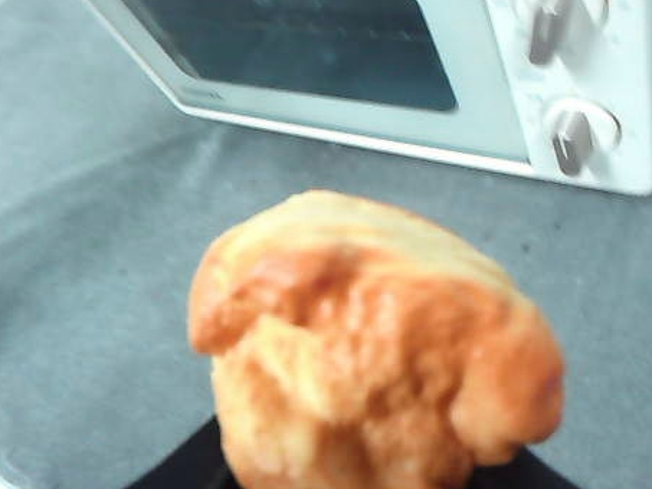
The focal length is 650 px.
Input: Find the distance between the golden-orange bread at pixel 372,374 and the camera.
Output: 7.6 cm from the camera.
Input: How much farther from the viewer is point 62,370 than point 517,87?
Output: It's 17.4 cm farther away.
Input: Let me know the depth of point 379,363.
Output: It's 7.7 cm away.
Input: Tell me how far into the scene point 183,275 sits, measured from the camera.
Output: Looks like 47.4 cm.
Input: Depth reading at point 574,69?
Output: Approximately 27.2 cm.
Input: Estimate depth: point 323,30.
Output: 35.3 cm.
